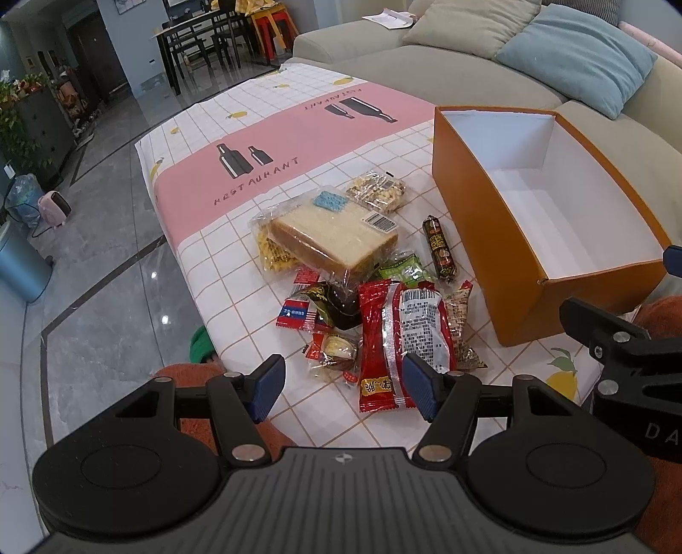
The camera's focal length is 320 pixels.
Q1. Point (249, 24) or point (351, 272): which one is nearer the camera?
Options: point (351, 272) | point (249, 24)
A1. point (351, 272)

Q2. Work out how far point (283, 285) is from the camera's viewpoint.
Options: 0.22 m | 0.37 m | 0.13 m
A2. 0.37 m

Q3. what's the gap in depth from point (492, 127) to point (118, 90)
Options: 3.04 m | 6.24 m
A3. 3.04 m

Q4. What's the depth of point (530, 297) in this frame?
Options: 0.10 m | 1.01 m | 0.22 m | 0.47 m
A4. 0.22 m

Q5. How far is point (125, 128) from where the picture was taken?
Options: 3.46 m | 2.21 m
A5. 2.21 m

